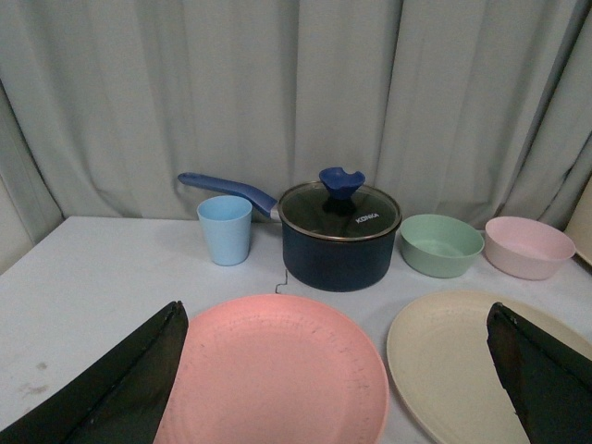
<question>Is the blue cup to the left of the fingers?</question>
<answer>Yes</answer>
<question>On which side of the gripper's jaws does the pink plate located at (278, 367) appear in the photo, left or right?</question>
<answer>Left</answer>
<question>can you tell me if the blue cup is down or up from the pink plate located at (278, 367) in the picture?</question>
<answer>Up</answer>
